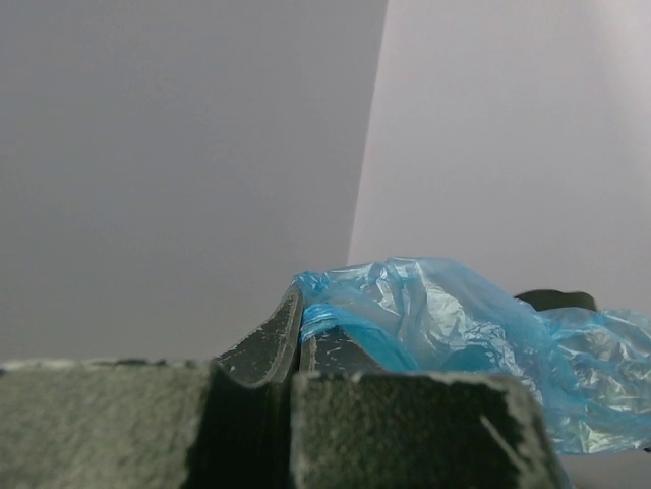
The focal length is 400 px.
From the viewpoint of this photo, the spot at pixel (530,185) is 69.2 centimeters away.
With the spot at pixel (25,336) set to zero depth, the spot at pixel (237,227) sits at 18.7 centimeters.
Relative to the camera, the spot at pixel (328,21) sits at a depth of 68.2 centimeters.
In camera coordinates, the spot at pixel (570,160) has a depth of 64.5 centimeters.
The image puts the spot at pixel (151,323) at a depth of 70.1 centimeters.
The distance between the lens and the spot at pixel (385,189) is 89.7 centimeters.
The vector from the spot at pixel (570,160) to the spot at pixel (385,189) has a length of 36.6 centimeters.
